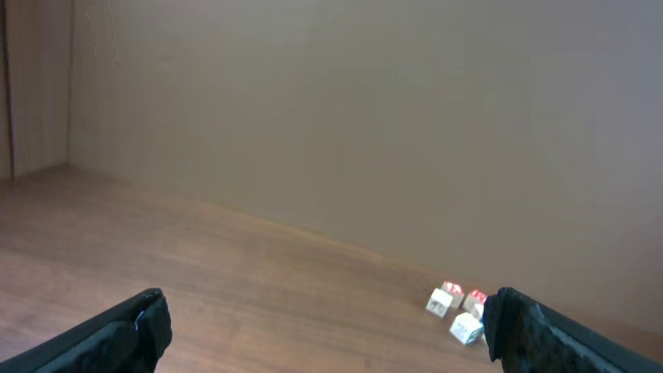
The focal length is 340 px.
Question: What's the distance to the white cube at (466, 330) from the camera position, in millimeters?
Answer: 502 millimeters

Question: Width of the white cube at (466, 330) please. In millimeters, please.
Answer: 41 millimeters

